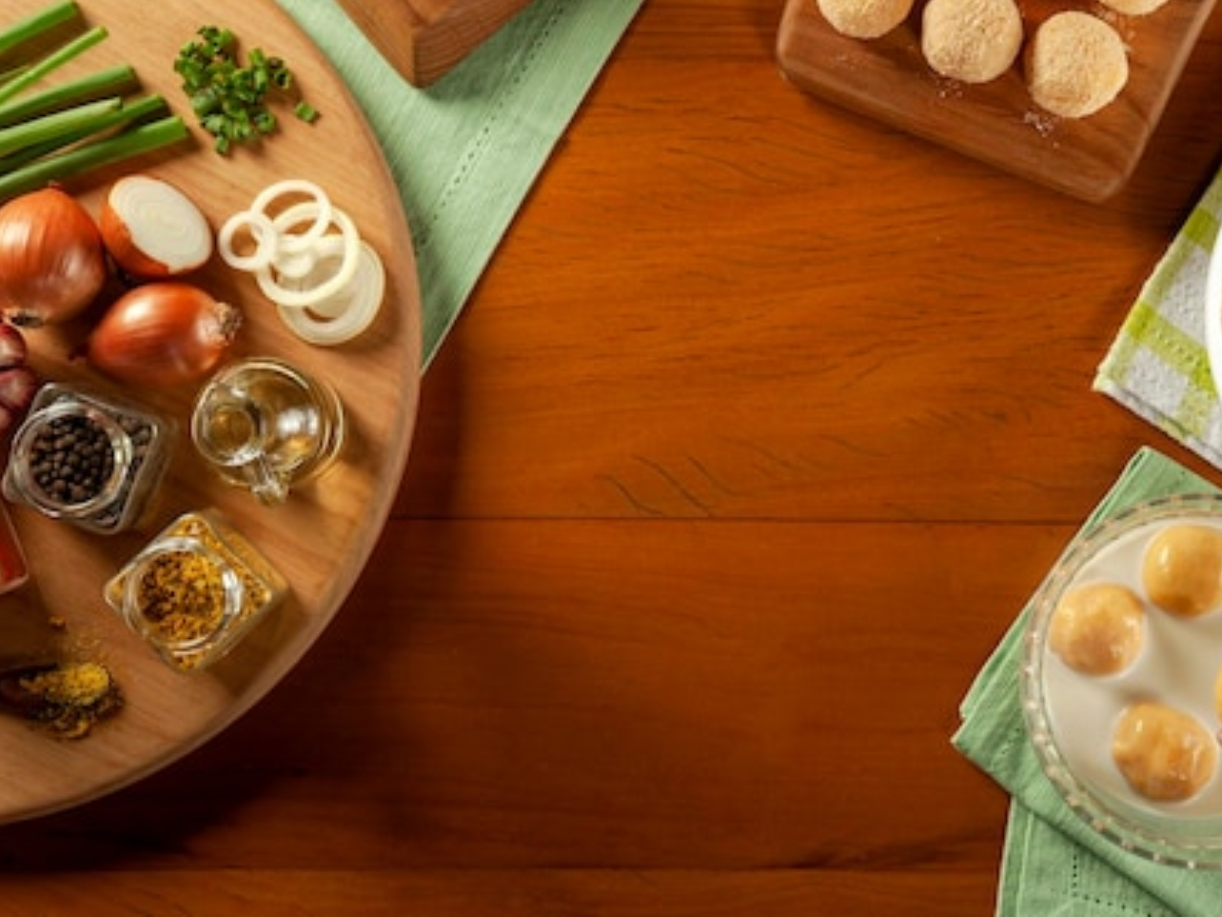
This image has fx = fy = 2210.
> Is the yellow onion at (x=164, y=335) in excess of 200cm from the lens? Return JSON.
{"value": false}
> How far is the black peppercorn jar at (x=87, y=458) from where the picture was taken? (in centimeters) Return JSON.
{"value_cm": 90.2}
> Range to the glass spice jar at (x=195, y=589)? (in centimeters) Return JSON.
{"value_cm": 91.6}
